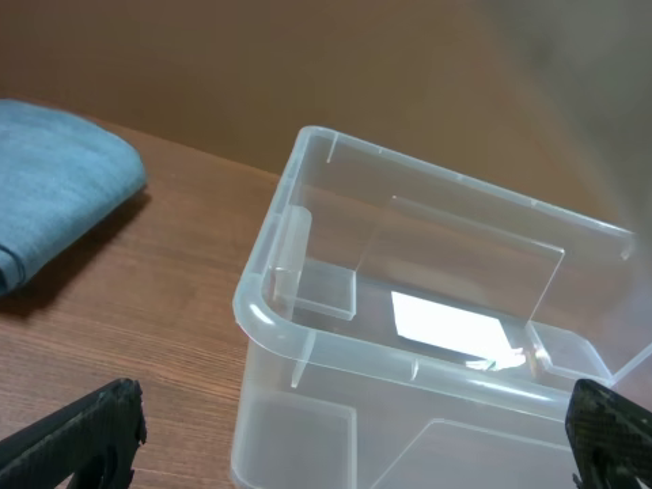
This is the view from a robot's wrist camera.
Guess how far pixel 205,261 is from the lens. ~41.1cm
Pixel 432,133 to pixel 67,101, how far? ~47.9cm
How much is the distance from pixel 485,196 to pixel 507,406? ~26.9cm
